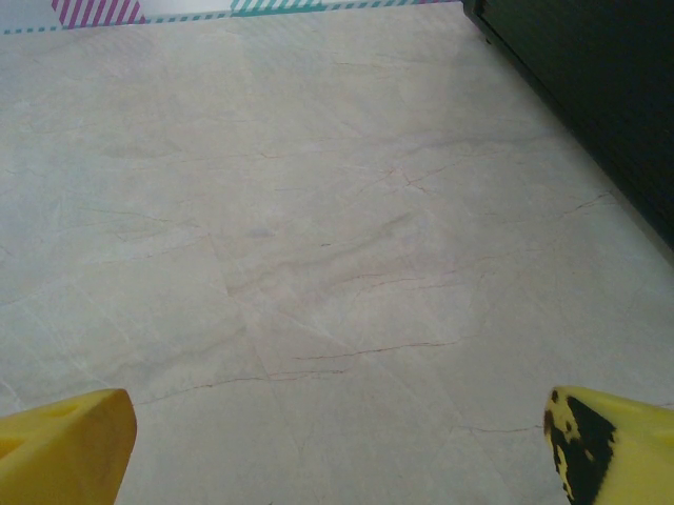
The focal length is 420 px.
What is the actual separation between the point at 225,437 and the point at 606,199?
0.204m

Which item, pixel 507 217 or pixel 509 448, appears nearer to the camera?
pixel 509 448

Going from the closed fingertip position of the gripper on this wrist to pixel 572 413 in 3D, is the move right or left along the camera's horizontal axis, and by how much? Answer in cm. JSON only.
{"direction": "right", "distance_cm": 4.8}

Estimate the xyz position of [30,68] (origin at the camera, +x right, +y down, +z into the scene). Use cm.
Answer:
(-25.3, -15.5, 34.3)

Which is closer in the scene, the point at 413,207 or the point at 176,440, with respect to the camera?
the point at 176,440

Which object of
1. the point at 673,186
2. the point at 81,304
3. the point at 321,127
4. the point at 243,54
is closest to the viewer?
the point at 673,186

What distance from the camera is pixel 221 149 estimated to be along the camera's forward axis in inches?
9.96

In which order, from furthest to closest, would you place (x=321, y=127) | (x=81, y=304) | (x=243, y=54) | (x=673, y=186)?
1. (x=243, y=54)
2. (x=321, y=127)
3. (x=81, y=304)
4. (x=673, y=186)

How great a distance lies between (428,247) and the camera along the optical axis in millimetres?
194

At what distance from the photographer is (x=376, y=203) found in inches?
8.41

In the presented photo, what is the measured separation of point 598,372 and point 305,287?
0.391 ft

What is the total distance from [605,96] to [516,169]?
0.050 meters

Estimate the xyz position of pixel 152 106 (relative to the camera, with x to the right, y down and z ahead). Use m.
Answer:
(-0.127, -0.104, 0.291)

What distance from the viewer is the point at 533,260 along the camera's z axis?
7.26 inches

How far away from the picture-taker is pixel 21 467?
0.063 m

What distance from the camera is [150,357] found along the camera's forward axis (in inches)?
6.74

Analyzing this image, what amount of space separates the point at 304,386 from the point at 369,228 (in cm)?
8.3

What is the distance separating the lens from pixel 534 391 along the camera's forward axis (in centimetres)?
15.0

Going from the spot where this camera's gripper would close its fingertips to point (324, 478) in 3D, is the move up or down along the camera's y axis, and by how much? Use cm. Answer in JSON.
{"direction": "down", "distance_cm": 4.0}

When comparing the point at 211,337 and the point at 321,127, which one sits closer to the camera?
the point at 211,337

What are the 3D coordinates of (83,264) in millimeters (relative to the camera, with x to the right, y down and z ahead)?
(-124, 5, 206)

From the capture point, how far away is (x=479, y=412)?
0.482 feet

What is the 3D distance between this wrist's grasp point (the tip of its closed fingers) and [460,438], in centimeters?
7.2

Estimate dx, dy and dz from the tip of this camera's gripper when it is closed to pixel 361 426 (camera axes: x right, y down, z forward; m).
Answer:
(0.009, 0.027, 0.055)

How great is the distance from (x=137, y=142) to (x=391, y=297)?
0.197m

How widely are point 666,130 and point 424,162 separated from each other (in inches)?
4.15

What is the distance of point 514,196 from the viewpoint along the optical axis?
0.686 ft
